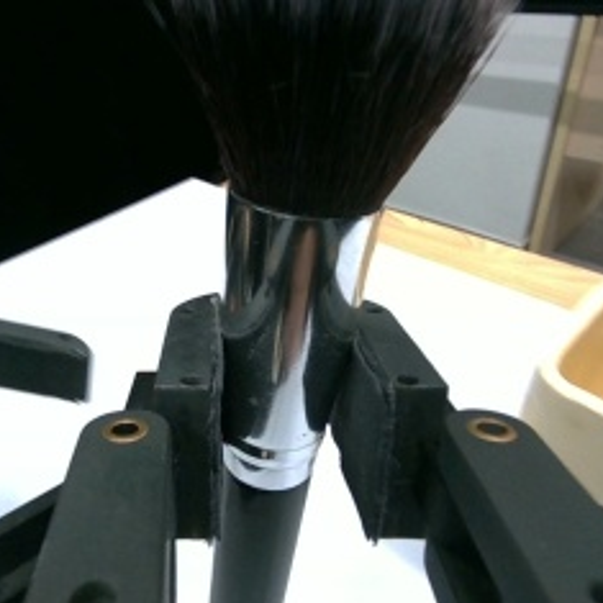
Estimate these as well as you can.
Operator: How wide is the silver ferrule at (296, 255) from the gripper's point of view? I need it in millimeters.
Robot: 19 mm.
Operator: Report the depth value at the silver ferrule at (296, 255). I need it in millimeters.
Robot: 76 mm.
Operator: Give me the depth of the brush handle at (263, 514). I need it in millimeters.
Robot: 107 mm.
